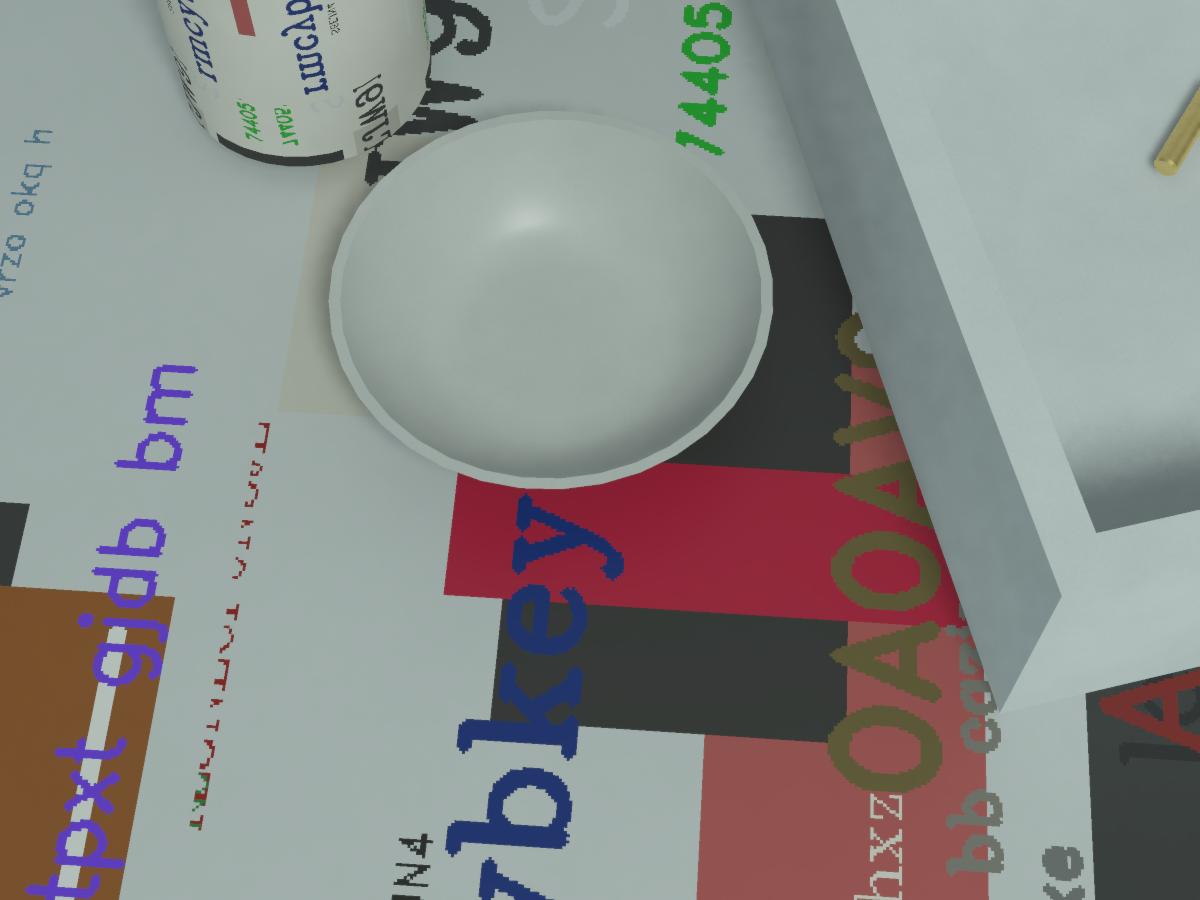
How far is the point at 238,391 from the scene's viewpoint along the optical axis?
52.8 cm

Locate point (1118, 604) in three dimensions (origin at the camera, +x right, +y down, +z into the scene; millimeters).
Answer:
(116, 34, 432)

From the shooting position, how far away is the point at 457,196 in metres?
0.54

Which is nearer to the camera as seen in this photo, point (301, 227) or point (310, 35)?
point (310, 35)

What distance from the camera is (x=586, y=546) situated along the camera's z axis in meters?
0.51

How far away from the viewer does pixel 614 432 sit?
1.690 feet

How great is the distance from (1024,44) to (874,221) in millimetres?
112

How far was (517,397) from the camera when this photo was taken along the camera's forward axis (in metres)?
0.52

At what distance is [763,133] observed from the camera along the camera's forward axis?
567 millimetres

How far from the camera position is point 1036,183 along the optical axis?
0.56 m

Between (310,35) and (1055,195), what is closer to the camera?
(310,35)

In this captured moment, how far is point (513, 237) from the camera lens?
54.3 cm

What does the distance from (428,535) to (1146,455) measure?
0.628ft

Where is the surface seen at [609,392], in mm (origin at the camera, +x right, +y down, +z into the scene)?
(3, -16, 523)

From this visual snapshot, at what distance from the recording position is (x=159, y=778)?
478 mm

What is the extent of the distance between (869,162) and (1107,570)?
13.1cm

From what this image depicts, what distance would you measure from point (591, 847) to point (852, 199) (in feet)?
0.61

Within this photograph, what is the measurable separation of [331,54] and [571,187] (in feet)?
0.25

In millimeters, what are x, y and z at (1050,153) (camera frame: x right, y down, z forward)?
(130, -86, 559)

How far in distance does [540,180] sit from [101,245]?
4.98 inches

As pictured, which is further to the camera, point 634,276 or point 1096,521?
point 634,276
